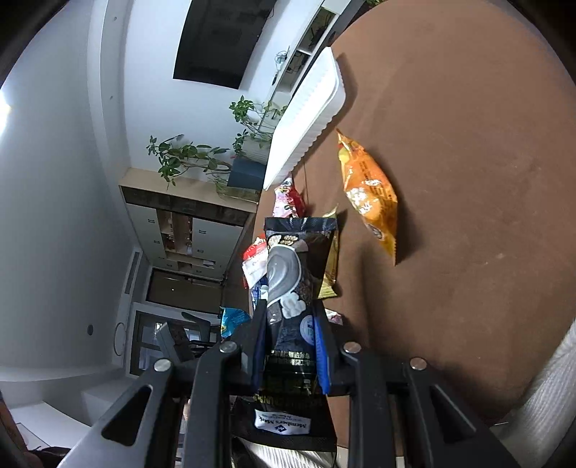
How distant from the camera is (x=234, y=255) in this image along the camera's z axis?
4478 millimetres

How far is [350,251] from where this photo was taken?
0.647 ft

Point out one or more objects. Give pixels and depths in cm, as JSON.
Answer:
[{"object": "orange packet", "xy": [370, 194], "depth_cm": 14.6}, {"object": "black snack packet", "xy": [291, 273], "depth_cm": 11.2}]

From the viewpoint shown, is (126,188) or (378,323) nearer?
(378,323)

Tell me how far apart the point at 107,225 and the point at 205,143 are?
7.776ft

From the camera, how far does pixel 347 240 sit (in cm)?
20.6

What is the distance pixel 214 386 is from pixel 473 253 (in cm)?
12.9

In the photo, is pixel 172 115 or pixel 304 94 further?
pixel 172 115

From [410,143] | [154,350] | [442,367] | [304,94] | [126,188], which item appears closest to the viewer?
[442,367]

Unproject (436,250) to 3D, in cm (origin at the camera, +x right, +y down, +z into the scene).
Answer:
(8.7, 0.0, 11.0)

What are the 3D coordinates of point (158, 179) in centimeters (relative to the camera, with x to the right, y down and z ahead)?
(-207.5, -112.7, 293.7)

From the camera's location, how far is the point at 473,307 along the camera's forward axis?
3.08 inches

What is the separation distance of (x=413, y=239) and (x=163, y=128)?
3222mm

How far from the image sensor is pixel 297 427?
0.239 feet

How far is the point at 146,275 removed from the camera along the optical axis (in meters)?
4.944

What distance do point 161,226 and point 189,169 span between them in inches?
61.72

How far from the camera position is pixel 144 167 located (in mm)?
2827

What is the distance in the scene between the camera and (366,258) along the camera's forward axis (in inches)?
6.83
